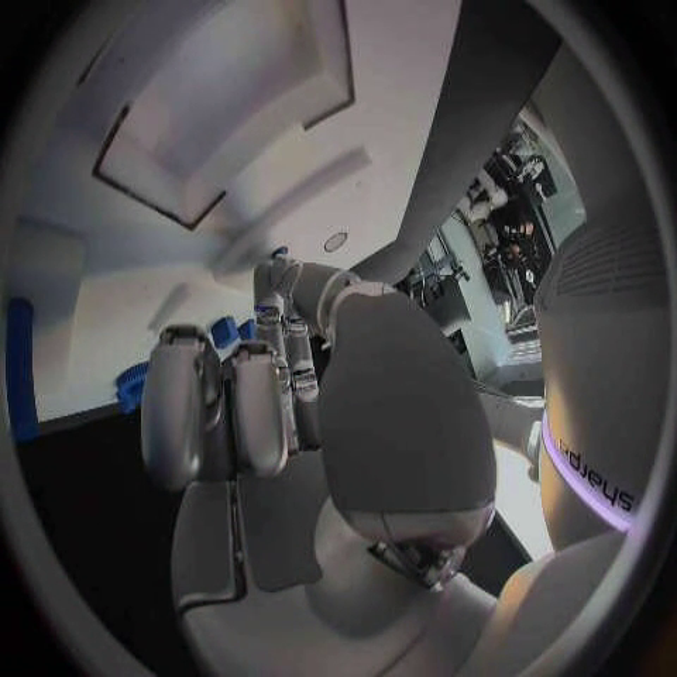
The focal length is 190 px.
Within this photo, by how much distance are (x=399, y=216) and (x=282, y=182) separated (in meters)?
0.15

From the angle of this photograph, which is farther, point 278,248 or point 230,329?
point 230,329

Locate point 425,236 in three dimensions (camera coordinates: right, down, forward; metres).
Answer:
(0.168, -0.150, 0.305)

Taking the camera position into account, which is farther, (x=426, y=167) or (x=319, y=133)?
(x=426, y=167)

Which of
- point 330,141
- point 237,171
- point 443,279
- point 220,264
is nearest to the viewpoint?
point 237,171

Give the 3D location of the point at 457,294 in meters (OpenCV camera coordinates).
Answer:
(1.029, -0.295, 1.362)

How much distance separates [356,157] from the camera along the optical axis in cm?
8.6

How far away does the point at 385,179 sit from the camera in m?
0.12

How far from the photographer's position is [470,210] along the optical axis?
1807 mm

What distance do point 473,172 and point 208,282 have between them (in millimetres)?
286

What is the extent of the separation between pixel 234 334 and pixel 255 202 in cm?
10.6

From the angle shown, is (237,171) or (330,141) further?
(330,141)

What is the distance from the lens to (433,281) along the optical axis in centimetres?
140.5

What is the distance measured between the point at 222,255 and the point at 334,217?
0.08 meters

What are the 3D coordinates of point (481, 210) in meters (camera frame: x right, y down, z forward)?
(1.840, -1.273, 1.725)

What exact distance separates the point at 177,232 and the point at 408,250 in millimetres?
358

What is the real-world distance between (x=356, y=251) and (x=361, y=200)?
7.8 cm

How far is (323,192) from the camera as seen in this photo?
0.09m

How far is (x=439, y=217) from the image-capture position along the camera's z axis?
25.2 centimetres

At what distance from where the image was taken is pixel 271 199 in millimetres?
84

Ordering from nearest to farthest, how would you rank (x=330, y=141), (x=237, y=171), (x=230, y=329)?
(x=237, y=171) → (x=330, y=141) → (x=230, y=329)

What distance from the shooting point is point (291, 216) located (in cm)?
9.7

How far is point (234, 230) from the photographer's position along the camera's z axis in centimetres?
8.7
